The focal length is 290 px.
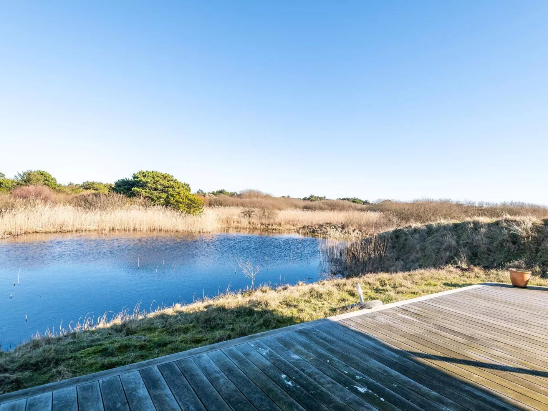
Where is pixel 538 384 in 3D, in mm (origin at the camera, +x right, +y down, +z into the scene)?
(1859, 1256, 1966)

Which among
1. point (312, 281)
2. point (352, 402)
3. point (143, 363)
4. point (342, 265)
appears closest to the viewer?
point (352, 402)

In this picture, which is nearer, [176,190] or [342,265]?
[342,265]

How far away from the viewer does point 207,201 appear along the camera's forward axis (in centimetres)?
3105

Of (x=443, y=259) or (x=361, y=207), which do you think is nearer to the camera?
(x=443, y=259)

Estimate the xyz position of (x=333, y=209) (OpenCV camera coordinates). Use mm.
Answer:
(6723, 524, 32408)

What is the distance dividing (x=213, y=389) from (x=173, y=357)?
63 cm

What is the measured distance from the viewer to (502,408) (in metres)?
1.70

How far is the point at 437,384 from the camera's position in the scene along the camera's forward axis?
6.37ft

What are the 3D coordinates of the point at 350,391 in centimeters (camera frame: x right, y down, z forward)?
(50, 121, 186)

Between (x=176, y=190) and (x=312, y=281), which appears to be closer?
(x=312, y=281)

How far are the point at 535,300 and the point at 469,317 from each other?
1740 millimetres

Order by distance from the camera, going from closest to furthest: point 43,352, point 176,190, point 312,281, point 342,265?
point 43,352, point 312,281, point 342,265, point 176,190

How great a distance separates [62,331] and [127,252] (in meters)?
7.12

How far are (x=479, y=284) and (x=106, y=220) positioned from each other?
16979 mm

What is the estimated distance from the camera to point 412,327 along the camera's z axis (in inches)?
119

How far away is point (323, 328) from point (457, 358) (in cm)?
118

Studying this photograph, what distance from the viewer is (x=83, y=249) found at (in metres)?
11.4

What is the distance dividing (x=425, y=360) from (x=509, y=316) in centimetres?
202

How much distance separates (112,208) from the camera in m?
17.9

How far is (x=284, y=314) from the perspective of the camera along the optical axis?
15.9ft

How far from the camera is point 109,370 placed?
214cm

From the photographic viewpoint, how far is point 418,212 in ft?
55.5
